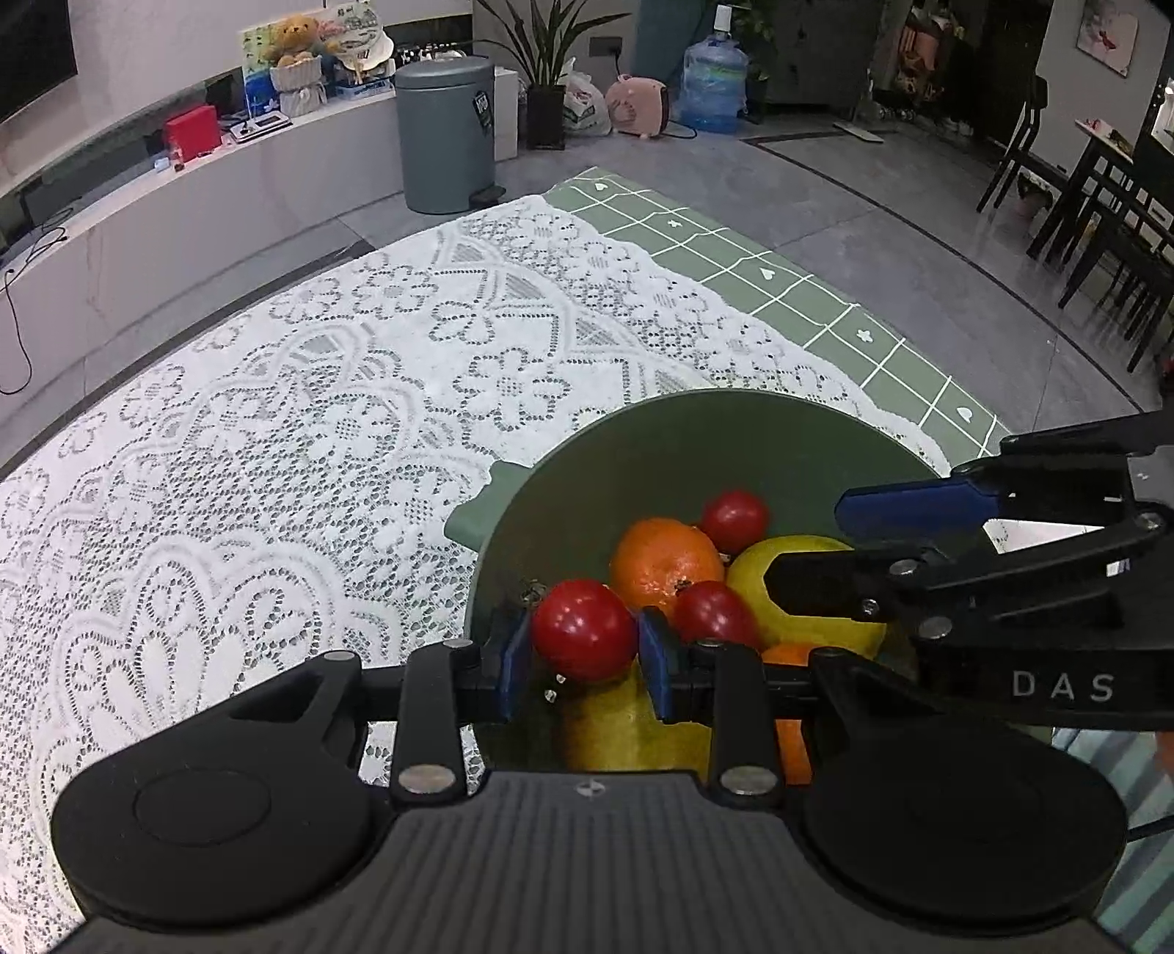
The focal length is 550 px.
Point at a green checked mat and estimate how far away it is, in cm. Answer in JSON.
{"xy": [807, 294], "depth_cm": 40.2}
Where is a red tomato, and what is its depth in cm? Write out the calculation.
Position in the image: (585, 638)
Edge pixels: (541, 601), (631, 665)
Size in the image = √((631 - 541)² + (665 - 601)²) = 110 px
True size ≈ 3.1 cm
Depth = focal length · true size / size in the image = 550 · 3.1 / 110 = 15.5 cm
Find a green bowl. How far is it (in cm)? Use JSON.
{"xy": [661, 434], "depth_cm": 20.6}
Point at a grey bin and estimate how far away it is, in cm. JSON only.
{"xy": [443, 131], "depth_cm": 108.2}
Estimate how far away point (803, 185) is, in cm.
161.2
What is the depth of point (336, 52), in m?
1.01
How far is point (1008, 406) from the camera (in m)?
1.02
